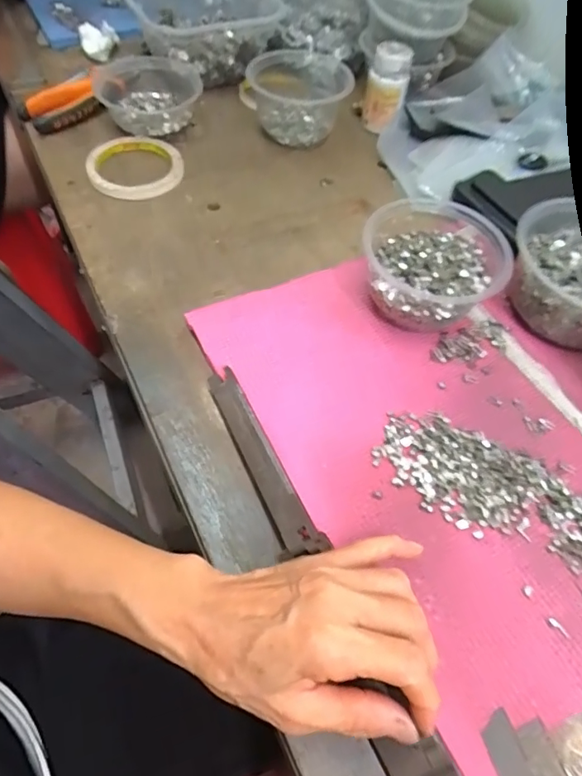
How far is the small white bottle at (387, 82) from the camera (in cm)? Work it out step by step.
Edges: (395, 41), (377, 134)
True span ≈ 11.1 cm
Span in the image = √((395 - 377)² + (134 - 41)²) = 95 px
Focal length ≈ 500 px
Distance from the camera = focal length × true span / span in the image = 500 × 11.1 / 95 = 58.4 cm
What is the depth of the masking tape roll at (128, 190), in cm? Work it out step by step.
Edges: (85, 168), (184, 168)
True span ≈ 10.3 cm
Span in the image = 184 - 85 = 99 px
Distance from the camera = focal length × true span / span in the image = 500 × 10.3 / 99 = 52.0 cm
